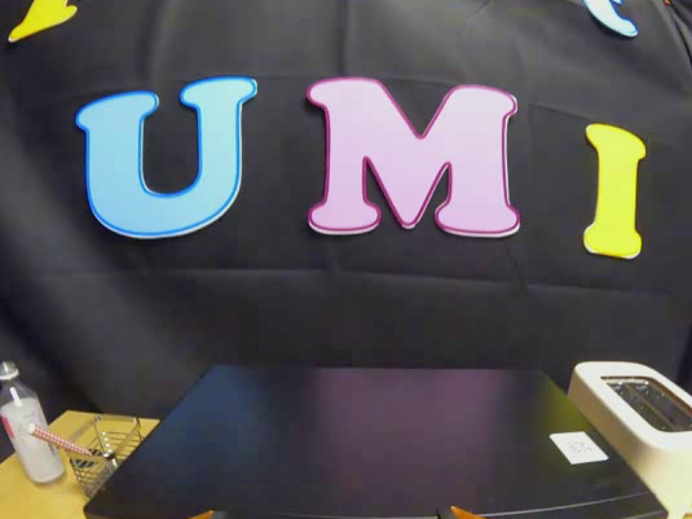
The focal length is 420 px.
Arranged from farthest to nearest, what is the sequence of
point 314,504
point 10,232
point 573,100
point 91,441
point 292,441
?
1. point 573,100
2. point 10,232
3. point 91,441
4. point 292,441
5. point 314,504

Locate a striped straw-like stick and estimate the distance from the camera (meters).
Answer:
(61, 441), 0.326 meters

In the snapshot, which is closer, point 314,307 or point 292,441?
point 292,441

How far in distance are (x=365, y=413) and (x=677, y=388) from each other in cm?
36.4

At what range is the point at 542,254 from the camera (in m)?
0.705

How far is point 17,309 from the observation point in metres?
0.596

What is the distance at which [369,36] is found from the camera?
663 mm

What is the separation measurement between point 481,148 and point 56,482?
868 mm

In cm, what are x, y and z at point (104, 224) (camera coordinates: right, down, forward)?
(-40.5, -8.8, 63.9)

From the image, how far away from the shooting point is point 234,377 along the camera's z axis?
334 mm

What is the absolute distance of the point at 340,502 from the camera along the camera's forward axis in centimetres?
17.4

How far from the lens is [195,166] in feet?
2.138

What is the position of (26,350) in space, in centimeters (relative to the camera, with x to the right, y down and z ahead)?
(-59.8, 15.6, 61.1)

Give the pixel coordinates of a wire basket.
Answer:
(111,448)

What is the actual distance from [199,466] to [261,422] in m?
0.062

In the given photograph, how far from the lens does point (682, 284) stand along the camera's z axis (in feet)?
2.448

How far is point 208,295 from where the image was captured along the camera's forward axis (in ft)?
2.167

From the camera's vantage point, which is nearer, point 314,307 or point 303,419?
point 303,419

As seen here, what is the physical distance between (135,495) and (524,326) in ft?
2.262

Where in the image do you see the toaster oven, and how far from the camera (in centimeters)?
(373, 452), 22.1 centimeters
